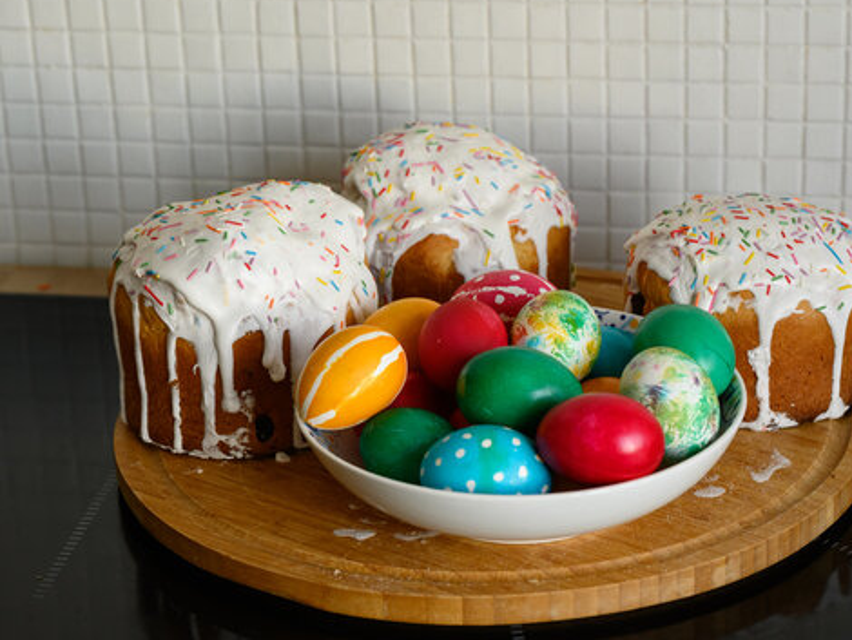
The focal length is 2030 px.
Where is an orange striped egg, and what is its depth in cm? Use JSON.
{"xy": [350, 378], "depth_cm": 90.7}
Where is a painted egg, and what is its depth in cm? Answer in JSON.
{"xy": [484, 463], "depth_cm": 87.2}
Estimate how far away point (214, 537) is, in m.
0.929
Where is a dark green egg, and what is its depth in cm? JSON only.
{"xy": [513, 387], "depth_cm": 89.7}
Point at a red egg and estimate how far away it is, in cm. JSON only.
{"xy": [600, 439], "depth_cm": 86.4}
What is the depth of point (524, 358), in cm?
90.8
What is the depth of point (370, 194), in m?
1.101
